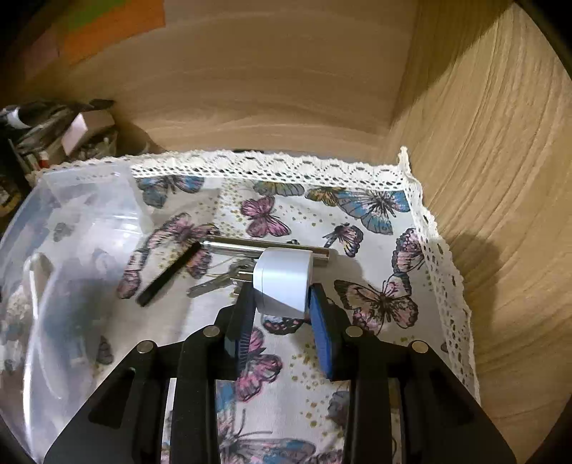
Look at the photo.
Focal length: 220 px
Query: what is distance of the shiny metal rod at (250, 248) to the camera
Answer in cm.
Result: 18.4 cm.
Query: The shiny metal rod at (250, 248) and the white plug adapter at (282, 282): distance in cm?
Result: 8.0 cm.
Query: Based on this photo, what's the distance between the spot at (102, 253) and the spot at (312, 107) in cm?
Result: 30.7 cm.
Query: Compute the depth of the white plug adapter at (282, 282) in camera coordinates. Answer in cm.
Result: 11.0 cm.
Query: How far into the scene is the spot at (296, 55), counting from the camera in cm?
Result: 20.1 cm.
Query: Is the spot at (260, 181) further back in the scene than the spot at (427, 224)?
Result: Yes.
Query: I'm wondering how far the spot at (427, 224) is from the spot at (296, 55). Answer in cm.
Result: 24.3 cm.
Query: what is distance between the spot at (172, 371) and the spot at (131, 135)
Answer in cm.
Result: 36.6 cm.
